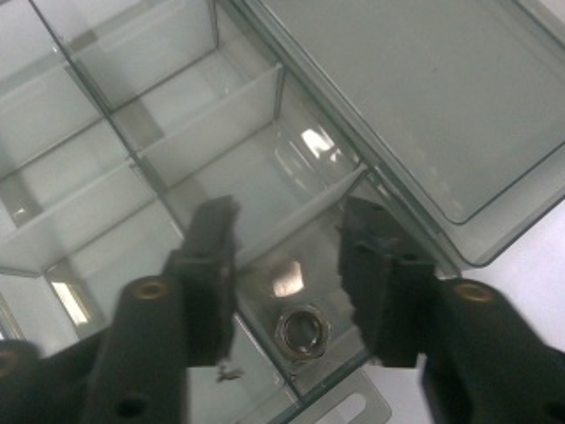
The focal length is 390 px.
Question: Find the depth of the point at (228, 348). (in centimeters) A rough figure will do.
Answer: About 8 centimeters.

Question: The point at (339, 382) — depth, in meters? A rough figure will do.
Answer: About 0.12 meters.

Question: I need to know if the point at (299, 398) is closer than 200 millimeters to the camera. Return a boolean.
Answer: True

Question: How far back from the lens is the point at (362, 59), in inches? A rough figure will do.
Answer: About 7 inches.

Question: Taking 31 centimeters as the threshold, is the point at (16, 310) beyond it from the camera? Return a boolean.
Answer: False

